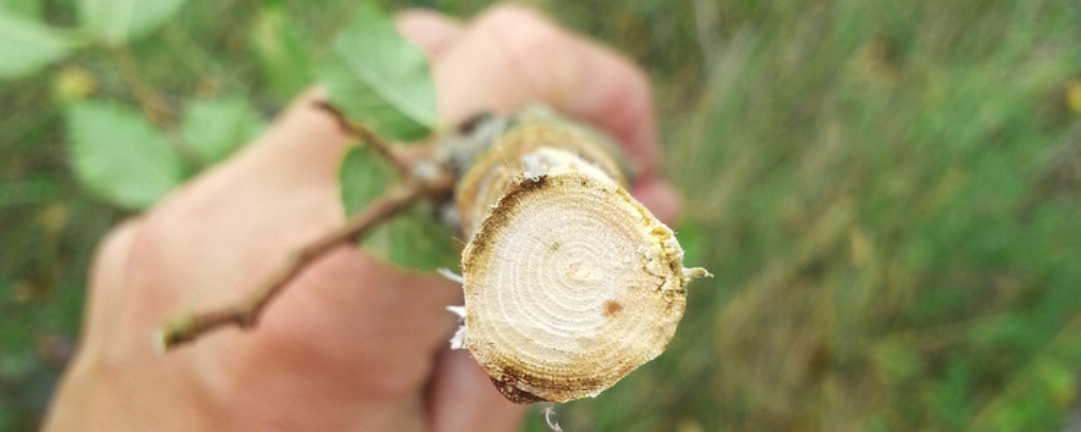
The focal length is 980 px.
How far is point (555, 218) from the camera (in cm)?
10.9
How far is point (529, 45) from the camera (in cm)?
23.5
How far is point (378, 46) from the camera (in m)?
0.158
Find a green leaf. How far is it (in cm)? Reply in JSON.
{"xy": [399, 231], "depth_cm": 15.7}
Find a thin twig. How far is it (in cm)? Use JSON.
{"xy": [299, 264], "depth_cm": 14.6}
